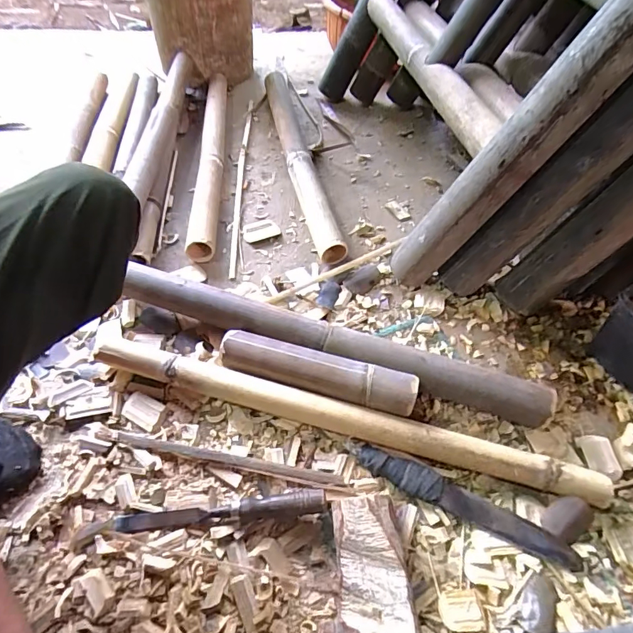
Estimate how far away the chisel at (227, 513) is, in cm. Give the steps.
Edge pixels: (110, 530), (326, 499)
Physical size ≈ 25.2 cm
Size in pixels = √((326 - 110)² + (530 - 499)²) = 218 px
Focal length ≈ 440 px
Distance = focal length · physical size / size in pixels = 440 · 25.2 / 218 = 50.9 cm
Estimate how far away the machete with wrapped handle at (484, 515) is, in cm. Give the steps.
Edge pixels: (356, 450), (581, 562)
Physical size ≈ 29.7 cm
Size in pixels = √((581 - 356)² + (562 - 450)²) = 251 px
Distance = focal length · physical size / size in pixels = 440 · 29.7 / 251 = 52.1 cm
